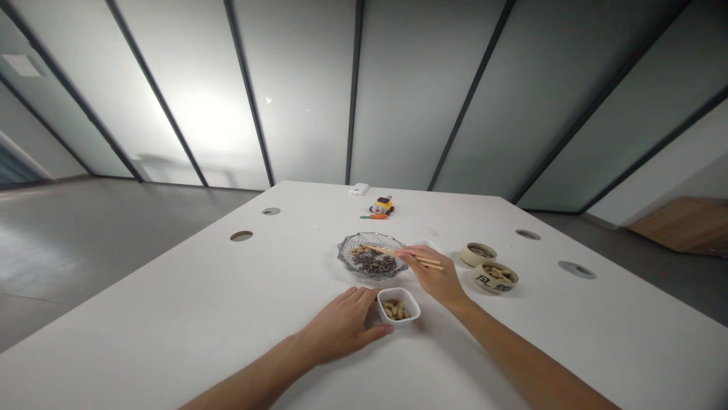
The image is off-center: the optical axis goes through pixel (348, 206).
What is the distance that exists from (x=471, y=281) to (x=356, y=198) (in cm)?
56.0

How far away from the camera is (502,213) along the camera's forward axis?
0.78m

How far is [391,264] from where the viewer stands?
0.44 m

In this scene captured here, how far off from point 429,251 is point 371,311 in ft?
0.63

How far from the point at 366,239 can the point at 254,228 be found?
0.37 metres

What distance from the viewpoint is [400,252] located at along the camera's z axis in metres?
0.34

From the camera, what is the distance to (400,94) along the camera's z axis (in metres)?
1.54

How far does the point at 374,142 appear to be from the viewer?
6.126 feet

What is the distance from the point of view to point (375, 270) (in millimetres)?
427

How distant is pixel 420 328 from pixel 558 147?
105.45 inches

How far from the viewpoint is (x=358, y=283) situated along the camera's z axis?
40.0cm

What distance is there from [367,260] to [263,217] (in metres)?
0.43

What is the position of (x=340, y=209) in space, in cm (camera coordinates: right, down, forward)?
(-3.4, 1.6, 73.3)

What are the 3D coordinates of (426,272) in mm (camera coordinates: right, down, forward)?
(136, 154, 310)

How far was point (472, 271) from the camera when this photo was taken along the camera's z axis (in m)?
0.43

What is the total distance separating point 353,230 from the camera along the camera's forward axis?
60.7cm

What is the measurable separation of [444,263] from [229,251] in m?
0.52

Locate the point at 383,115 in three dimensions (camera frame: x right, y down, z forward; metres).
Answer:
(0.327, -1.134, 1.673)
